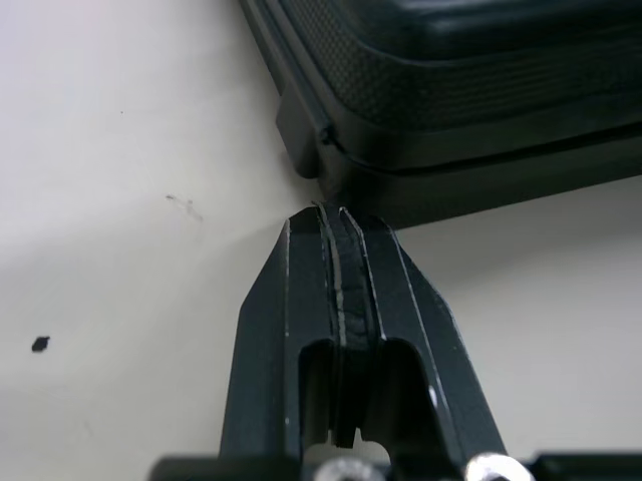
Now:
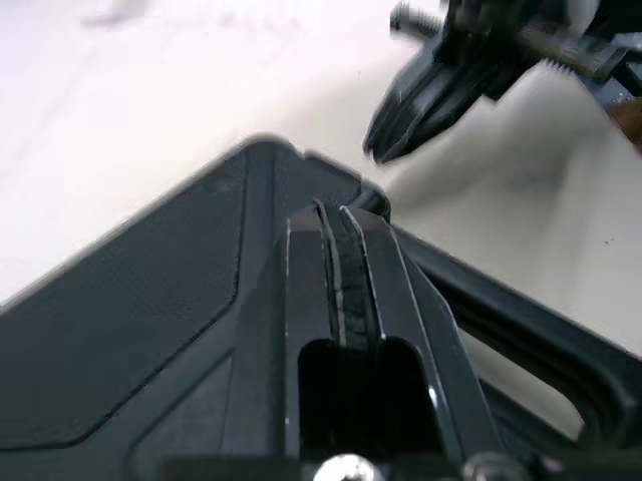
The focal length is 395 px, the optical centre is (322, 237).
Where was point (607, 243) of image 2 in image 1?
out of view
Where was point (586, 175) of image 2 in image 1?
out of view
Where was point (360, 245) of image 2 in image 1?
on the gripper
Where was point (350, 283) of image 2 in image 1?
on the gripper
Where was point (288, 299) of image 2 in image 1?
on the gripper
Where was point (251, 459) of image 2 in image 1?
on the gripper
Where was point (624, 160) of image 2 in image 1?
out of view
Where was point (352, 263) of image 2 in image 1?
on the gripper
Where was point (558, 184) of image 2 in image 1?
out of view
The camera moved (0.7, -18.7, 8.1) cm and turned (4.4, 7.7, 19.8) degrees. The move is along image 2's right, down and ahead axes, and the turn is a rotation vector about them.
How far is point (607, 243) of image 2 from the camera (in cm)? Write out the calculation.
Match in image 1: out of view, so can't triangulate
Depth by eye ≈ 18.5 cm
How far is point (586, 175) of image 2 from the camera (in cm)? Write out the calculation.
Match in image 1: out of view, so can't triangulate
Depth by eye ≈ 21.7 cm
